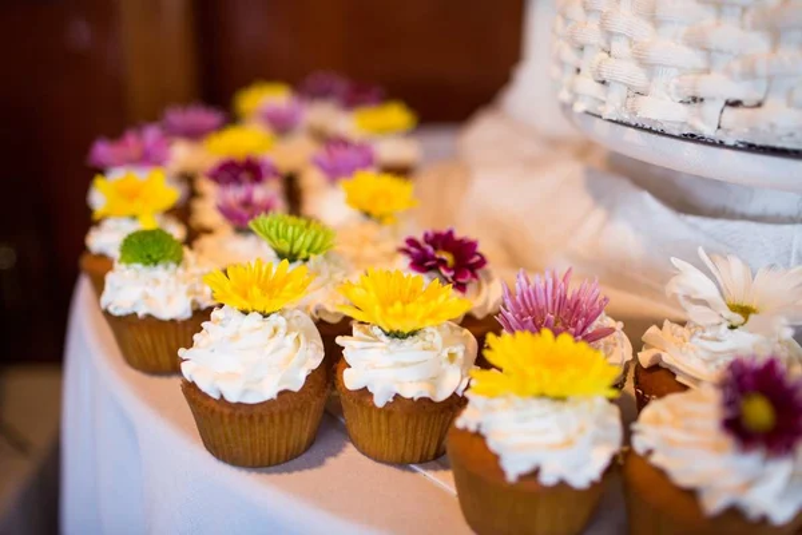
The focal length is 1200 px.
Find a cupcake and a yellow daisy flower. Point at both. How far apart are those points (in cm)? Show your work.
Cupcake: pixel (255, 367), depth ≈ 54.6 cm
Yellow daisy flower: pixel (544, 367), depth ≈ 50.2 cm
Difference in the image plane ≈ 12.6 cm
Depth difference = 54.6 − 50.2 = 4.4 cm
Straight-line distance = √(difference in the image plane² + depth difference²) = √(12.6² + 4.4²) = 13.3 cm
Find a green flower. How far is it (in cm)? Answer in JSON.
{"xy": [293, 236], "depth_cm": 61.2}
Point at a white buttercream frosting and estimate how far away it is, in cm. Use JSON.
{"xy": [547, 436], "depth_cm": 49.3}
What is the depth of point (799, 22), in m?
0.490
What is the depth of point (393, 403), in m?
0.549
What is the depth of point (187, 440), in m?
0.568
